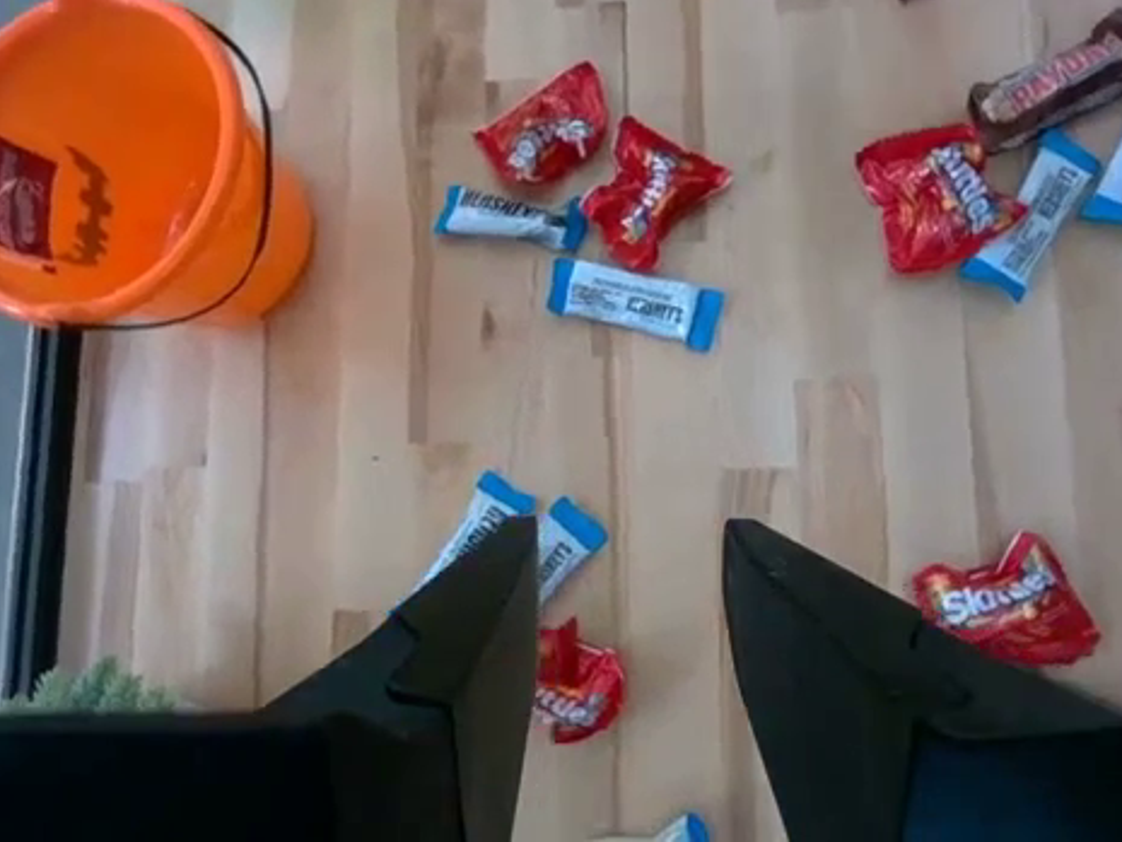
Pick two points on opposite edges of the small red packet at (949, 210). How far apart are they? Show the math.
Physical span: about 6.8 cm
Endpoints: (921, 131), (966, 256)
Span in pixels = sqrt((966 - 921)^2 + (256 - 131)^2) = 133 px
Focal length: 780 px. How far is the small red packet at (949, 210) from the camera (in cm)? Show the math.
Distance = focal length * physical span / span in pixels = 780 * 6.8 / 133 = 39.9 cm
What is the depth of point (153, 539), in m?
0.481
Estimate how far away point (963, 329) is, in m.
0.409
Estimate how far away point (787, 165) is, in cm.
43.8
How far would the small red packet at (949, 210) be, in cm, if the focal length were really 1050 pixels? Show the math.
Distance = focal length * physical span / span in pixels = 1050 * 6.8 / 133 = 53.7 cm
